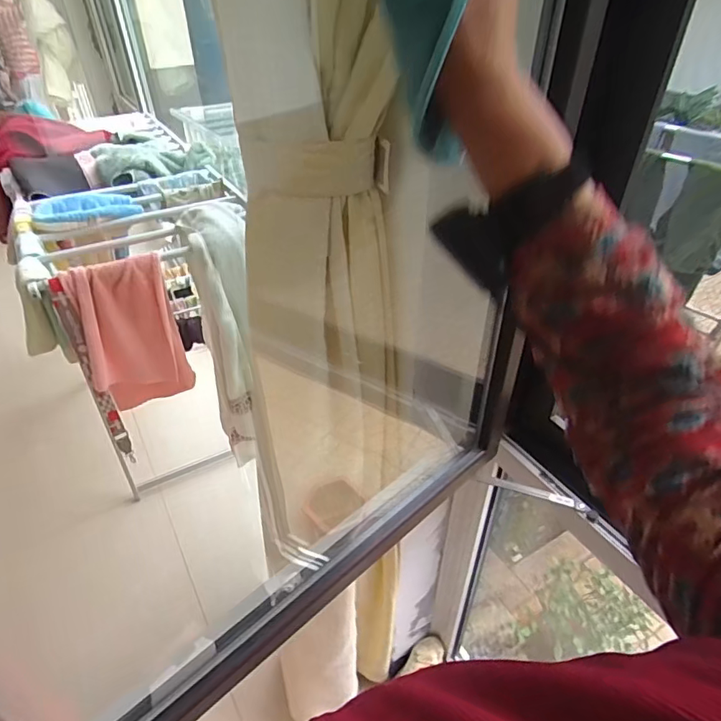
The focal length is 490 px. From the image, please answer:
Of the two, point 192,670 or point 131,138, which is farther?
point 131,138

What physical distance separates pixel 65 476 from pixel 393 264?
7.516 ft

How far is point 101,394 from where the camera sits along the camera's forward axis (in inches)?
49.34

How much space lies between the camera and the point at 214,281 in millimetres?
1218

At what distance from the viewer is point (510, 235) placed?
33.3 cm

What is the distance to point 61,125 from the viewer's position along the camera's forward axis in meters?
1.836

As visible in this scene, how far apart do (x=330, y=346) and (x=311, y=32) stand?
35.6cm

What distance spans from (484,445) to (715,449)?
47.6 centimetres

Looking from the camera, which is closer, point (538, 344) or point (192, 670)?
point (538, 344)

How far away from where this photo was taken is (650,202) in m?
2.103

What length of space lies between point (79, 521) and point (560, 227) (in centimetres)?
256.5

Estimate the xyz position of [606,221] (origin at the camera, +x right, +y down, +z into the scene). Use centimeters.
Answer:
(15.1, -8.5, 30.7)

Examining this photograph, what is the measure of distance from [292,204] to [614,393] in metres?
0.427

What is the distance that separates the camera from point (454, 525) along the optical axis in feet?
3.556

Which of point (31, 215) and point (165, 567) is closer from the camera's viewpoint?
point (31, 215)

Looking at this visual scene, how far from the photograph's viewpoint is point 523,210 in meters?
0.322

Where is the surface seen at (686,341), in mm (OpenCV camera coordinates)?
(202, -11, 307)

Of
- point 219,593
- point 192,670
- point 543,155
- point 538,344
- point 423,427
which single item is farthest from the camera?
point 219,593

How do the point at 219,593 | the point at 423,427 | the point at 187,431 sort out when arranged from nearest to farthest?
the point at 423,427 → the point at 219,593 → the point at 187,431

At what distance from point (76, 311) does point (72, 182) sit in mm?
818

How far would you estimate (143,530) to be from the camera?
201.0 centimetres

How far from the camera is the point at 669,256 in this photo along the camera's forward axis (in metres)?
2.039

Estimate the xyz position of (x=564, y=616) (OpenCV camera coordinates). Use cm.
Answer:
(56.8, 71.3, 134.8)
